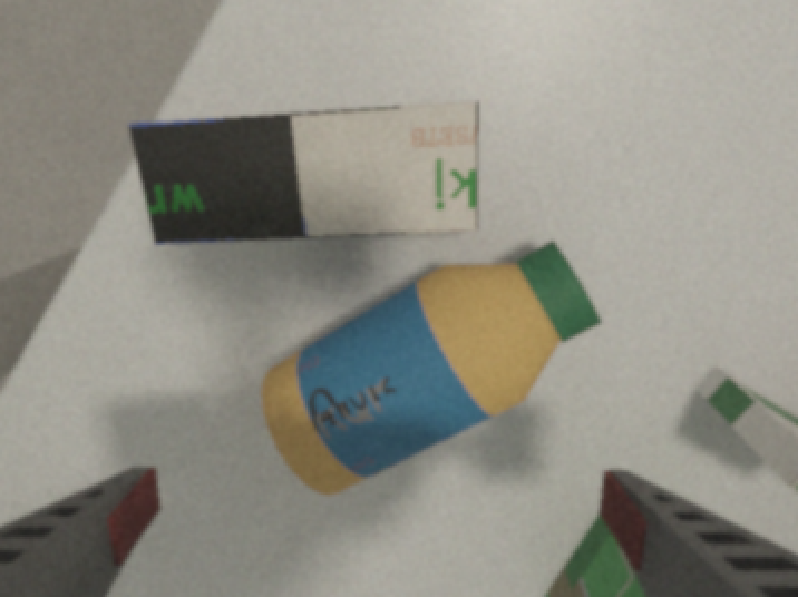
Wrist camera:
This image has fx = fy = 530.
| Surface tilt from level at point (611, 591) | 90 degrees |
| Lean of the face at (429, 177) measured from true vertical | 90 degrees |
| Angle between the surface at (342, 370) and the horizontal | 47 degrees |
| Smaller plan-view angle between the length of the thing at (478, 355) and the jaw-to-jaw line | 33 degrees |
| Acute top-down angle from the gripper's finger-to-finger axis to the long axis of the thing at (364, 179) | 3 degrees |
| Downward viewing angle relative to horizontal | 70 degrees |
